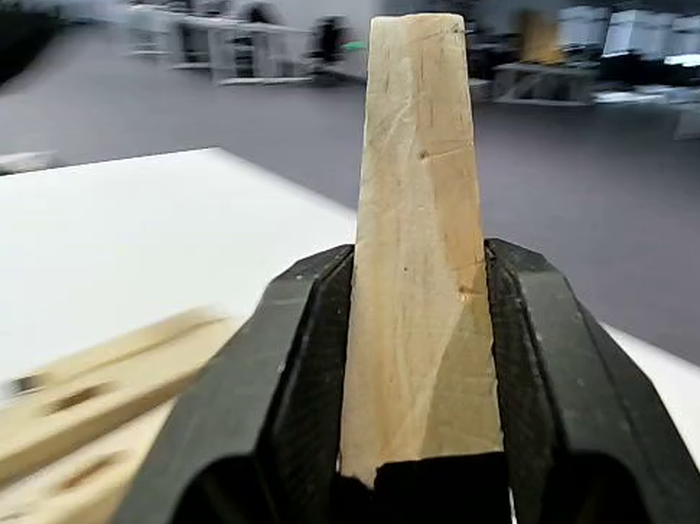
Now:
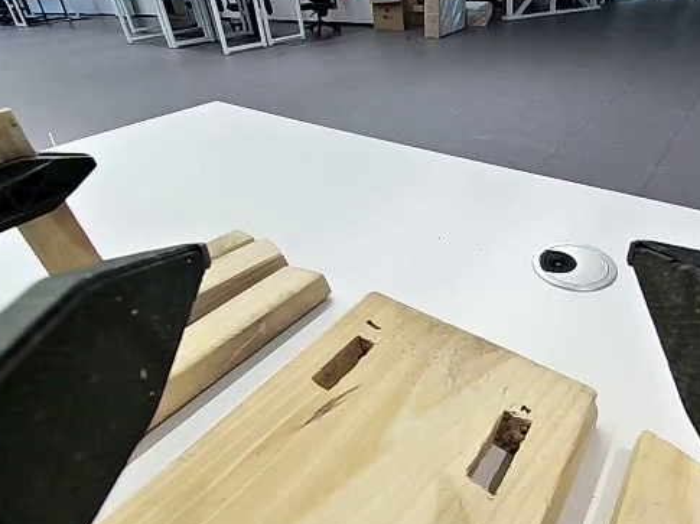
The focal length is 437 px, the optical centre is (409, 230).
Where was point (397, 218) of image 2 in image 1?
hidden
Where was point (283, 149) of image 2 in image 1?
[263, 214]
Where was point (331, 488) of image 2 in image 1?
out of view
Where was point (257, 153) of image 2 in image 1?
[236, 215]
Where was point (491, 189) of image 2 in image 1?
hidden
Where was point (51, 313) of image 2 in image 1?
on the gripper
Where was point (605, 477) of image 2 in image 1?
out of view
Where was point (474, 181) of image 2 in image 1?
hidden
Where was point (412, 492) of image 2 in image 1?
out of view
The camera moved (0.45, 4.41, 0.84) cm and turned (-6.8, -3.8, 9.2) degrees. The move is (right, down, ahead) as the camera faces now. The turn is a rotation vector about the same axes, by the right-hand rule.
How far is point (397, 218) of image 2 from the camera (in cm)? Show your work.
In image 1: hidden, so can't triangulate
Estimated depth ~ 39.7 cm
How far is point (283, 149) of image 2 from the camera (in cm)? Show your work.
In image 1: (263, 214)
Lens distortion: small
With the camera's turn undone = (263, 214) rotated by (6.8, 3.8, -9.2) degrees = (289, 184)
Parallax in y = 184 - 149 = 35 px
Pixels from centre = 184 - 230 = -46 px
Depth = (focal length * move down - pixels from centre * move ahead) / parallax = (437 * 4.41 - (-46) * 0.84) / 35 = (1927.17 - (-38.64)) / 35 = 1965.81 / 35 = 56.2 cm
